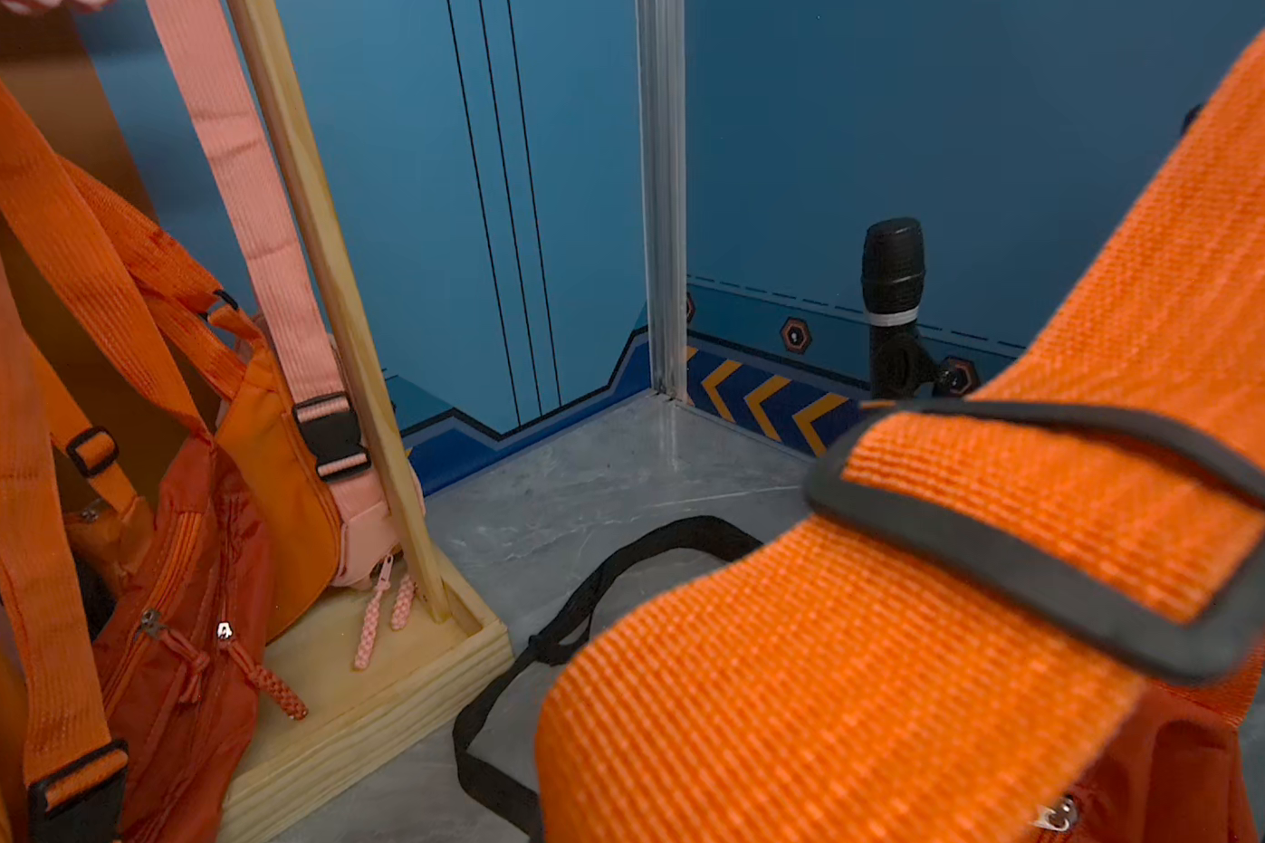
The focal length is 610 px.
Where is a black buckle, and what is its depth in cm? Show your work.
Location: (72, 831)
Opposite edges: (28, 825), (117, 833)
Span in the image = √((117 - 28)² + (833 - 825)²) = 89 px
Actual span ≈ 3.9 cm
Depth = focal length · actual span / span in the image = 610 · 3.9 / 89 = 26.7 cm
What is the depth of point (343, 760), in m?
0.44
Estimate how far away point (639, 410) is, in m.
0.89
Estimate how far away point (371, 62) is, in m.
0.59
